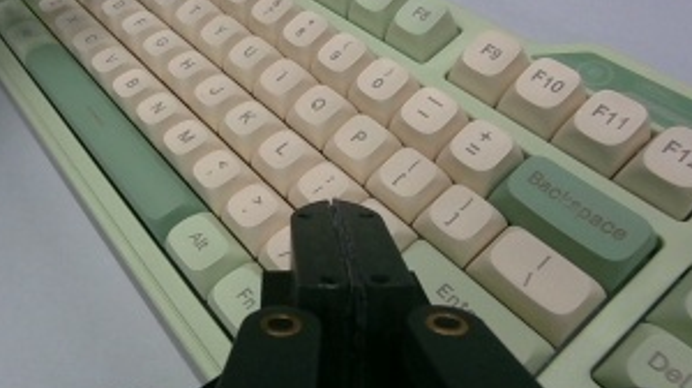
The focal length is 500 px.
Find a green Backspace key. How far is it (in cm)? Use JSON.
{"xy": [575, 209], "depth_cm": 12.2}
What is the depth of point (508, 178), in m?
0.130
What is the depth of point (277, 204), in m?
0.144
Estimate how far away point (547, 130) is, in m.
0.139
